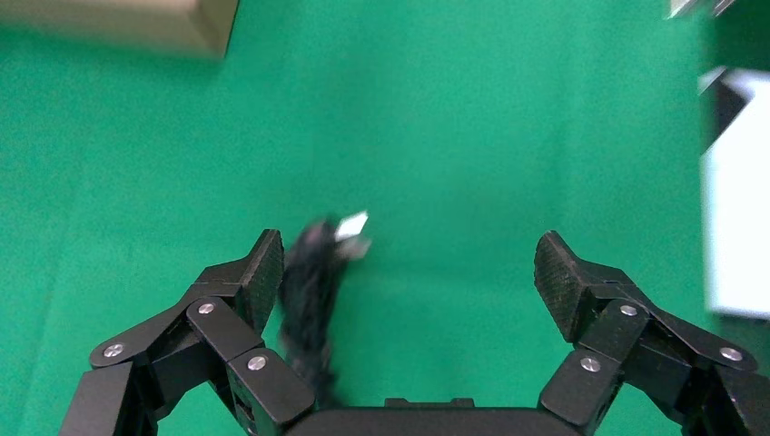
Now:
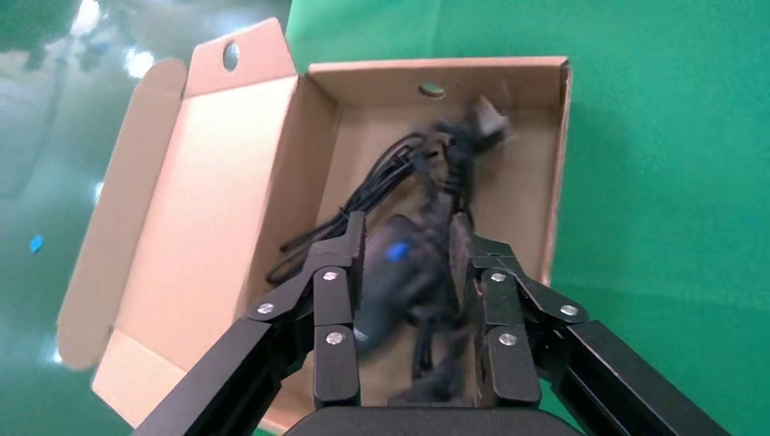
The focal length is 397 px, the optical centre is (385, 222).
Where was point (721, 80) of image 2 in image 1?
out of view
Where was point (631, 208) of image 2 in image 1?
out of view
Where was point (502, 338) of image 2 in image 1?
on the gripper
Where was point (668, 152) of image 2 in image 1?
out of view
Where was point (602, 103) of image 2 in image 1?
out of view
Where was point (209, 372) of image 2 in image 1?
on the gripper
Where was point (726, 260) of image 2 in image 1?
out of view
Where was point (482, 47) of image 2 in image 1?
out of view
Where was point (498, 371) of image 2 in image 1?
on the gripper
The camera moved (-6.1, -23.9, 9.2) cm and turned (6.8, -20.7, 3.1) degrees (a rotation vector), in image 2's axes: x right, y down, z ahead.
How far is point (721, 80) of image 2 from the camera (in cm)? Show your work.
Match in image 1: out of view, so can't triangulate
Estimated depth ~ 23.3 cm
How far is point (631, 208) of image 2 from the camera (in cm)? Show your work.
Match in image 1: out of view, so can't triangulate
Estimated depth ~ 23.5 cm
